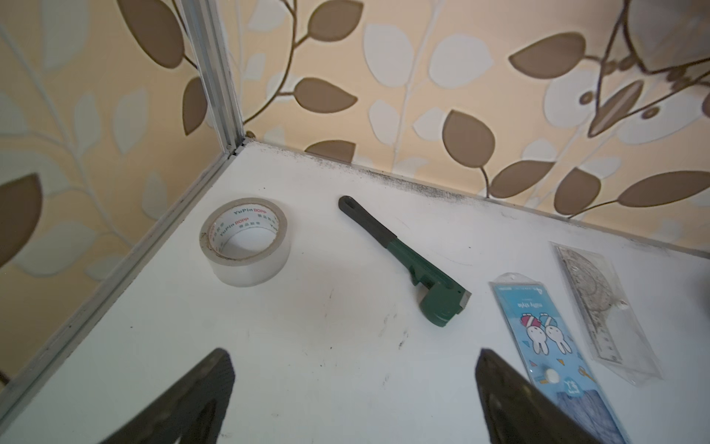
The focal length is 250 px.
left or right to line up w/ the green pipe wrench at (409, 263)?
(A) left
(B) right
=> (B) right
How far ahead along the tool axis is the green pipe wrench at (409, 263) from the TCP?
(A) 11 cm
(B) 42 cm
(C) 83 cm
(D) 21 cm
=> (D) 21 cm
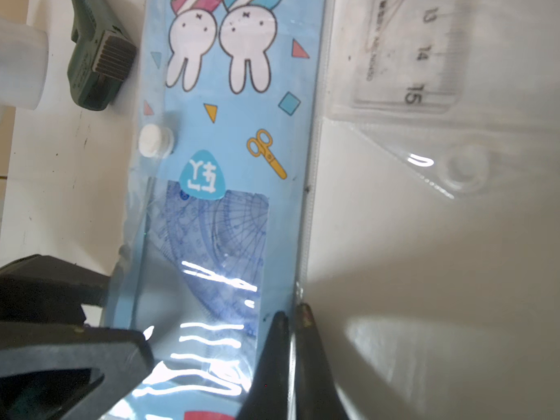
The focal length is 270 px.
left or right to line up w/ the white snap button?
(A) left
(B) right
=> (A) left
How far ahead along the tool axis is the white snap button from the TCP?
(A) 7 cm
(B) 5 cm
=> (B) 5 cm
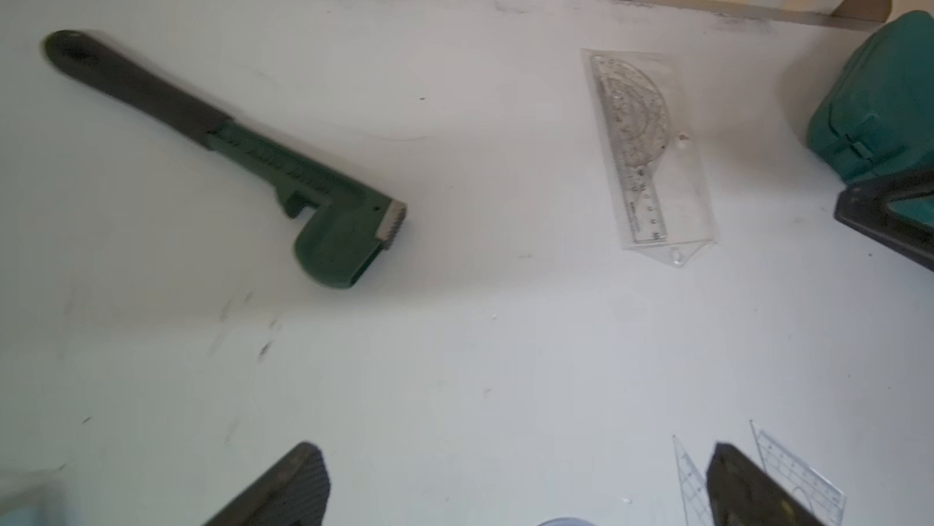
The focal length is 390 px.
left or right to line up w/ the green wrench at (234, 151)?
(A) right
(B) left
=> (B) left
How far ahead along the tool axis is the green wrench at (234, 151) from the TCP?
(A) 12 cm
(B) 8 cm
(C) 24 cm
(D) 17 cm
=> (D) 17 cm
